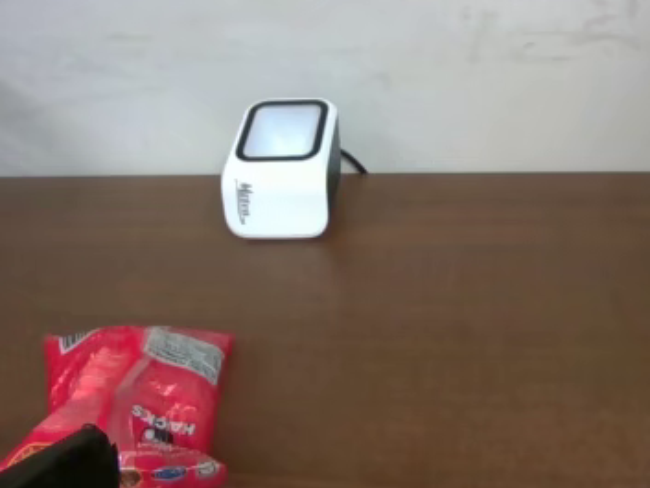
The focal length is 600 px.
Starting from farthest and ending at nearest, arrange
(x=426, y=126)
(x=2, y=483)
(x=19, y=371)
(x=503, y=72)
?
1. (x=426, y=126)
2. (x=503, y=72)
3. (x=19, y=371)
4. (x=2, y=483)

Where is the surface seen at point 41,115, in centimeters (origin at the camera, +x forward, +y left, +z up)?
(68.9, 30.4, 14.0)

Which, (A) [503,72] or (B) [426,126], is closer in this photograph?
(A) [503,72]

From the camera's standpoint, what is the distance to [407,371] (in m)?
0.359

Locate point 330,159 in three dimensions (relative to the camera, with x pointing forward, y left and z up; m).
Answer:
(0.520, -0.006, 0.073)

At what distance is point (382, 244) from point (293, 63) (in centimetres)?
22.0

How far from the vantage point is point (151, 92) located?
0.648 meters

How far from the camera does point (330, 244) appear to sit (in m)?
0.509

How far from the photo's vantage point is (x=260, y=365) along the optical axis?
38.2 centimetres

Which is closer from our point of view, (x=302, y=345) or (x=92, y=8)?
(x=302, y=345)

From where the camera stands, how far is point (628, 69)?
0.531m

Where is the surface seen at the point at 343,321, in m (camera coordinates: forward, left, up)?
(0.411, -0.014, -0.053)

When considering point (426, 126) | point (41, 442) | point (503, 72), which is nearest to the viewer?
point (41, 442)

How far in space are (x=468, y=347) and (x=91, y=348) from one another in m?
0.218

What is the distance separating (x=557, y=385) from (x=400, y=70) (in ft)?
1.180

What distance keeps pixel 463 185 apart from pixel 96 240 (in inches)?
13.59

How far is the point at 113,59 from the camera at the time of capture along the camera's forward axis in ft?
2.094

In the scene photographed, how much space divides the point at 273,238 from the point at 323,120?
11.5 cm

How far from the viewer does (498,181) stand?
0.582m

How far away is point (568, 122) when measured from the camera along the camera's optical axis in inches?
22.35

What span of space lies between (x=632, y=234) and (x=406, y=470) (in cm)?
29.5

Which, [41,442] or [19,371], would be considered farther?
[19,371]

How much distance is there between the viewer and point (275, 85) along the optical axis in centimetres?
61.5
